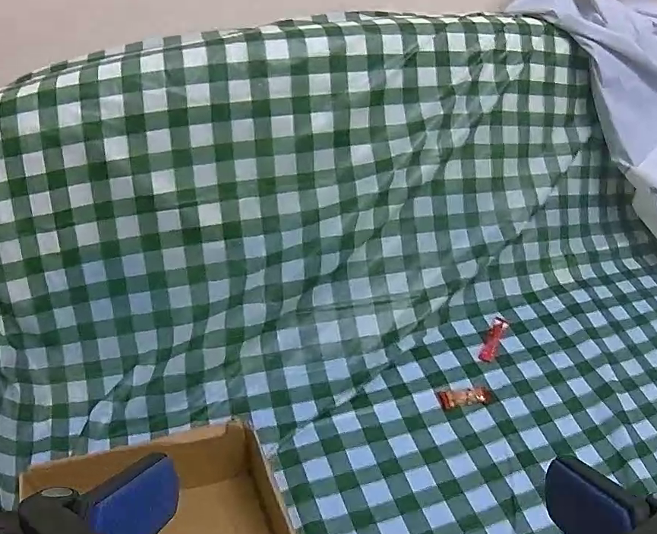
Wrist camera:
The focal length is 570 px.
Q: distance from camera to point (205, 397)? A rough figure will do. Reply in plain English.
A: From the viewpoint of this photo, point (205, 397) is 774 millimeters away.
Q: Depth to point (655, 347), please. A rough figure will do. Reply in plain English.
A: In camera coordinates, point (655, 347) has a depth of 842 millimeters.
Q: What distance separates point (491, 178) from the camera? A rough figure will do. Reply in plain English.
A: The distance from the camera to point (491, 178) comes out to 924 millimeters.
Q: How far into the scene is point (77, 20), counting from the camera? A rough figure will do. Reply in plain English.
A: From the lens, point (77, 20) is about 736 millimeters away.
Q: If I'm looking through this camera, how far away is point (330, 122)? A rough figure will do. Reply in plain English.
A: By my estimate, point (330, 122) is 820 millimeters from the camera.
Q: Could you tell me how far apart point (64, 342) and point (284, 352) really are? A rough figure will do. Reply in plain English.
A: The estimated distance from point (284, 352) to point (64, 342) is 336 millimeters.
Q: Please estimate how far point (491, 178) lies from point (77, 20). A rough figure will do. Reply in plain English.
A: From point (491, 178) to point (77, 20) it is 714 millimeters.
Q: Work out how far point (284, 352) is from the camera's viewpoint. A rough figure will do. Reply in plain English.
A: In camera coordinates, point (284, 352) has a depth of 818 millimeters.
